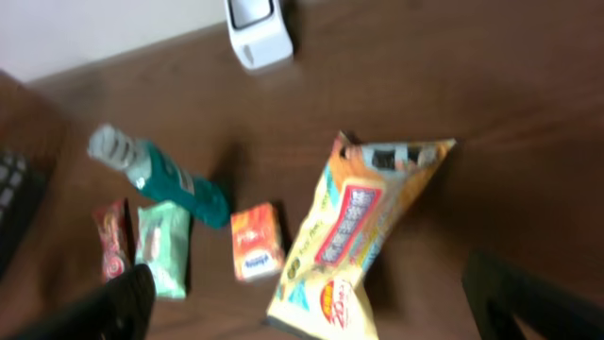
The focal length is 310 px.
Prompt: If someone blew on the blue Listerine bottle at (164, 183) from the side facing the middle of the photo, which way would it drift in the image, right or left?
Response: left

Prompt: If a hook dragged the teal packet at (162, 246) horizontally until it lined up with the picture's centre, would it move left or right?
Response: right

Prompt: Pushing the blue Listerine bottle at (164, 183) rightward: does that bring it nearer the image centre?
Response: yes

